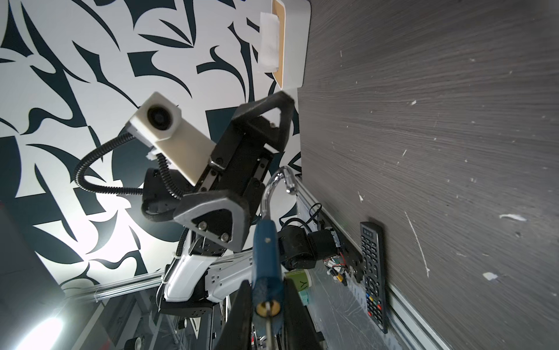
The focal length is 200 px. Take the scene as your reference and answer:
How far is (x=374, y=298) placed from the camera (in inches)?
13.35

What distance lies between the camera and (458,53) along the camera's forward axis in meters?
0.177

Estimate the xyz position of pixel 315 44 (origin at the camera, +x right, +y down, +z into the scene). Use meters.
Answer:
(0.108, -0.277, 0.434)

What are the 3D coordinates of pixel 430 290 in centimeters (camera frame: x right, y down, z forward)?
(20.6, 13.3, 24.6)

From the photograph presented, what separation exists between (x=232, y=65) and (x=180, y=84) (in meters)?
0.164

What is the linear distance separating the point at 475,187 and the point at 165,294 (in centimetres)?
50.7

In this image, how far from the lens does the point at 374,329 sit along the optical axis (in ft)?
1.235

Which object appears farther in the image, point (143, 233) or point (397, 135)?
point (143, 233)

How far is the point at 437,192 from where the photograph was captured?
0.218 meters

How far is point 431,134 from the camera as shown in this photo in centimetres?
21.4

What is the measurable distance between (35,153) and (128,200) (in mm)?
264

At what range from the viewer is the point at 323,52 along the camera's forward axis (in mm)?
405

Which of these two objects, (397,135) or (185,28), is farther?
(185,28)

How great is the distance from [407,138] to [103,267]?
0.973 meters

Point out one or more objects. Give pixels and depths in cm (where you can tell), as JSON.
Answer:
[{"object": "thin key", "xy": [269, 328], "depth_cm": 7.3}, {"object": "blue padlock", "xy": [266, 257]}]

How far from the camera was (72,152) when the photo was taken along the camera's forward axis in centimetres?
58.2

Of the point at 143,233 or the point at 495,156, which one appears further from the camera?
the point at 143,233

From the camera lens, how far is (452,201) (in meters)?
0.204
